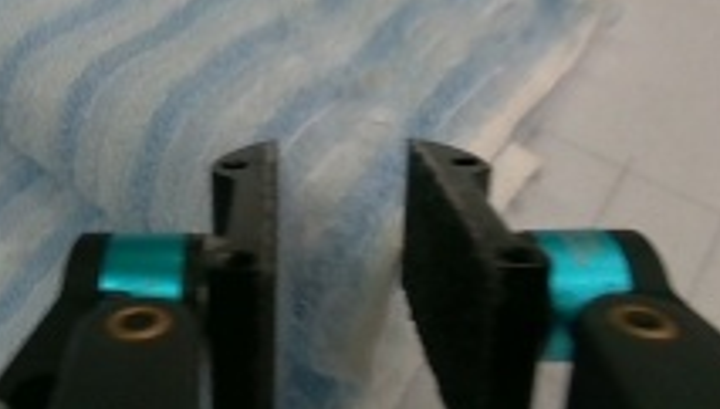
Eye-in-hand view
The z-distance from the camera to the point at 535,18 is 0.17 m.
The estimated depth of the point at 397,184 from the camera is 0.11 m.
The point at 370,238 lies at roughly 0.10 m from the camera.
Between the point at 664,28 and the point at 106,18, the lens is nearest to the point at 106,18.
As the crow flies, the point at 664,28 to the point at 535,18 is 0.03 m.
